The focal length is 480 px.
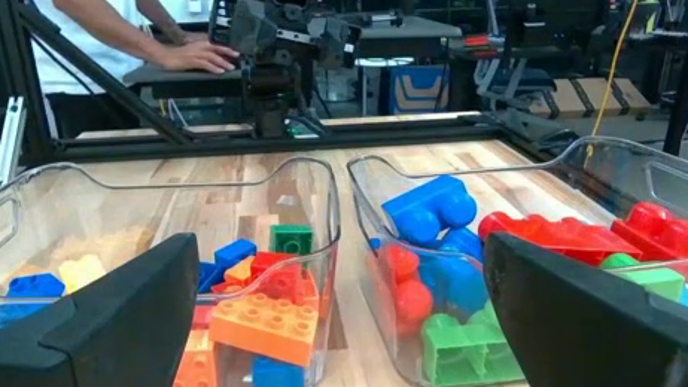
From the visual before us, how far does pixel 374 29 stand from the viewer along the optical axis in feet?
3.87

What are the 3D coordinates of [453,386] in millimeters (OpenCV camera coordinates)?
(68, 121, 317)

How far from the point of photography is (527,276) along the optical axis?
0.306 ft

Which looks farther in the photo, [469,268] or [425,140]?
[425,140]

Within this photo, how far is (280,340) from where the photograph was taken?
29.8 centimetres

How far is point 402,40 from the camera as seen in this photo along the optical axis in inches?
44.48

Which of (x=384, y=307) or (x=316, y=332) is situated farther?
(x=384, y=307)

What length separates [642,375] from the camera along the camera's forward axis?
69mm

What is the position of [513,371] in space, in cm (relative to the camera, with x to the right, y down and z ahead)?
(10.6, 11.2, 32.1)

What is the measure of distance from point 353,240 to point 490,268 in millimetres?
394

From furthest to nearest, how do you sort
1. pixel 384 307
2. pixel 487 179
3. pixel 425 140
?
pixel 425 140, pixel 487 179, pixel 384 307

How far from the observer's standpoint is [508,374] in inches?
12.67

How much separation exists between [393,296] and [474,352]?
0.06 metres

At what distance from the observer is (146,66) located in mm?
1143

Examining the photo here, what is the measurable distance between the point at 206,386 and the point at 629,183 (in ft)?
1.66

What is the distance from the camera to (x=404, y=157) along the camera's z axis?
73.3cm

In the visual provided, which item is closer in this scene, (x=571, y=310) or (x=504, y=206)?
(x=571, y=310)

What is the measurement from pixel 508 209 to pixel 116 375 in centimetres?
54.3

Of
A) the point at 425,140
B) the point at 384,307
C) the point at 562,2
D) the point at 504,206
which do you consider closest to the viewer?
the point at 384,307

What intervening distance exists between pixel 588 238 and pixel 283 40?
0.38 m

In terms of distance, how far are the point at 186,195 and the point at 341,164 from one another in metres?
0.23

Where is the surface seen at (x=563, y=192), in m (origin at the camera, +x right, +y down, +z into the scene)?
(0.264, -0.002, 0.610)

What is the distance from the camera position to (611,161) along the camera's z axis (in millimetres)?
600
